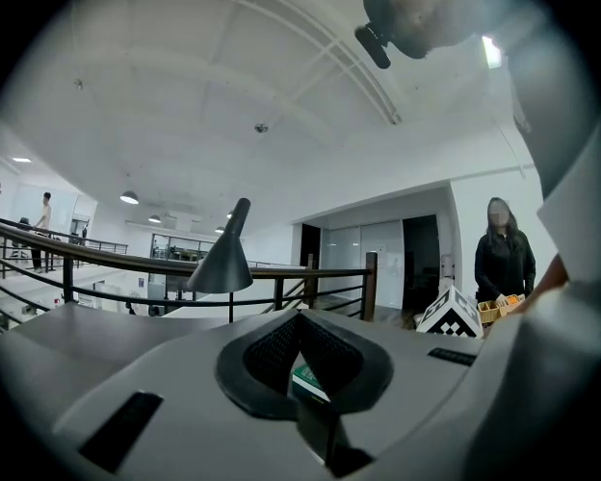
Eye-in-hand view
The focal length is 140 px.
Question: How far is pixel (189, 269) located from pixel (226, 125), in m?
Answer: 3.004m

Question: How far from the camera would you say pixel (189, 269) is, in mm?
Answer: 692mm

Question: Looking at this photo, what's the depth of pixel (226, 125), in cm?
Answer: 223.7cm

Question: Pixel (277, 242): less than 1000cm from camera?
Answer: yep

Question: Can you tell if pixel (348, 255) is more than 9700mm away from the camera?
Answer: nope

